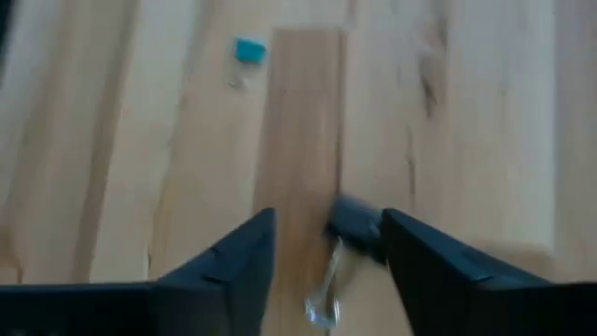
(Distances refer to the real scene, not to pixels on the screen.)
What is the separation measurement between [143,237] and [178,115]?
0.064 m

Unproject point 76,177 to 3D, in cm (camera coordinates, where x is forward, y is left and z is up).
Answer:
(16.3, 12.4, -0.5)

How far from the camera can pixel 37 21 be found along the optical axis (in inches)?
7.46

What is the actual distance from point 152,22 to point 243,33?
57 mm

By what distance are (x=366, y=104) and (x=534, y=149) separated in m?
0.071

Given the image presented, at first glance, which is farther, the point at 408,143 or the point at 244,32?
the point at 244,32

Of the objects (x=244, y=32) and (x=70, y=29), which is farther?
(x=70, y=29)

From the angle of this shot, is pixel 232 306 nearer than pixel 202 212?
Yes

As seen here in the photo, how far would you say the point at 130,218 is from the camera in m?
0.153

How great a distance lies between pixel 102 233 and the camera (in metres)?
0.155

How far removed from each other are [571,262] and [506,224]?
0.083 ft

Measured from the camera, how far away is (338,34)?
14.7cm

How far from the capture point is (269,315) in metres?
0.132

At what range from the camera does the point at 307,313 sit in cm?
12.9

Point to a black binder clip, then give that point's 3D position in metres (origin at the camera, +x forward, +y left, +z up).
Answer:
(354, 222), at (0.130, -0.021, -0.023)

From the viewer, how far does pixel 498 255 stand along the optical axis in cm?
11.9

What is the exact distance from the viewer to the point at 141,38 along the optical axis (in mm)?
170

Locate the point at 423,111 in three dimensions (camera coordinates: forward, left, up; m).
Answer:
(0.133, -0.053, 0.025)
